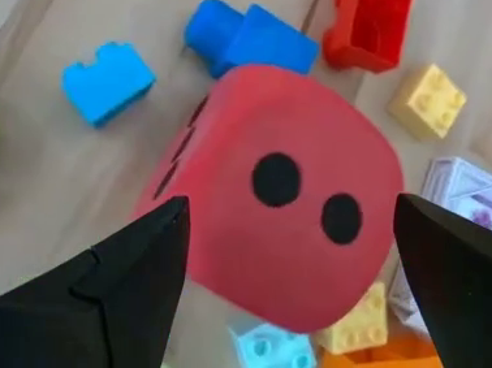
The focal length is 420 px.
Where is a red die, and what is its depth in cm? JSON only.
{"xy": [287, 212], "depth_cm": 13.8}
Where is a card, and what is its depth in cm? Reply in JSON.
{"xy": [475, 202], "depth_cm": 24.6}
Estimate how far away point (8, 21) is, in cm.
18.5
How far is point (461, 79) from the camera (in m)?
0.273
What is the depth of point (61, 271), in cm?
6.6
